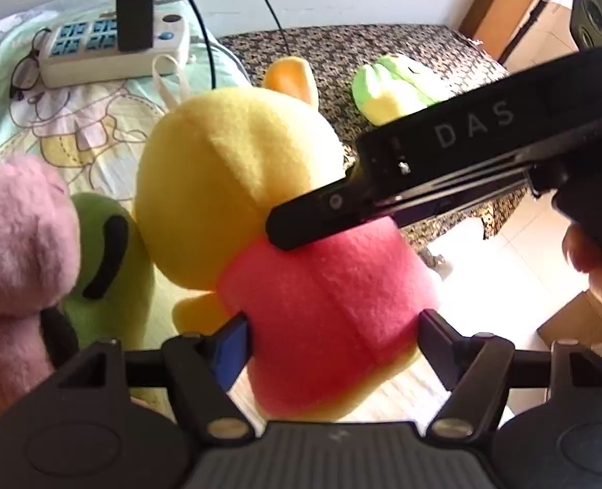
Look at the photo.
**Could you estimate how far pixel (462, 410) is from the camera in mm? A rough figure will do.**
65 mm

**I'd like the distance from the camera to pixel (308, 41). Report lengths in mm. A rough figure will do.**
712 mm

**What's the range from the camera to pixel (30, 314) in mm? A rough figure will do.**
122 mm

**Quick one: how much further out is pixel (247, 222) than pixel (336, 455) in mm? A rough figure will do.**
94 mm

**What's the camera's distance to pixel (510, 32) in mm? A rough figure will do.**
1083 mm

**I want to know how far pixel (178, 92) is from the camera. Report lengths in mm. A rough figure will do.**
352 mm

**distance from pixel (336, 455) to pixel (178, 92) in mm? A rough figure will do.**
374 mm

